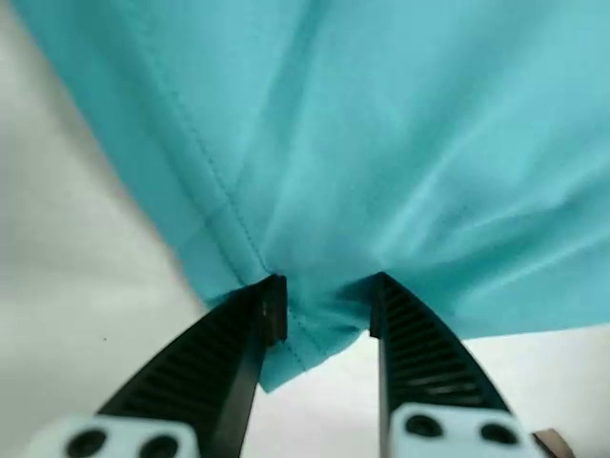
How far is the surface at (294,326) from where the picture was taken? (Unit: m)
Looks like 0.138 m.
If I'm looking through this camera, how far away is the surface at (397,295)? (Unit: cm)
It's roughly 11.8 cm from the lens.
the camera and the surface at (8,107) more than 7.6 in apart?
No
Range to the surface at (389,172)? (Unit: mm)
118 mm.
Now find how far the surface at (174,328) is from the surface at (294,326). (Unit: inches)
Approximately 1.4 in.
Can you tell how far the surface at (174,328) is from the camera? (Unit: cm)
Around 12.8 cm.
